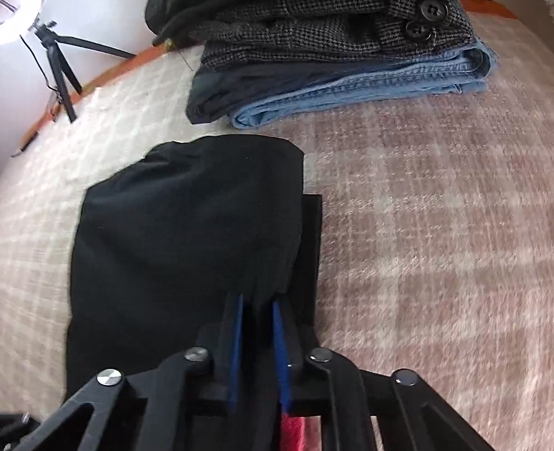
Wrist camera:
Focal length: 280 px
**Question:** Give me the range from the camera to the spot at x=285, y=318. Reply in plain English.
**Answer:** Close to 9.7 centimetres.

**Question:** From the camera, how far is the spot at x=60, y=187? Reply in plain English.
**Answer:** About 28.4 centimetres.

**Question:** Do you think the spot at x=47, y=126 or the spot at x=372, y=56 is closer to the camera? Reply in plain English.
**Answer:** The nearer one is the spot at x=372, y=56.

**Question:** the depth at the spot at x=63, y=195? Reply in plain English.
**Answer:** It's about 27.2 centimetres away.

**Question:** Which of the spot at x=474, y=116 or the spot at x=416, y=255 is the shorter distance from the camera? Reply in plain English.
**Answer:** The closer one is the spot at x=416, y=255.

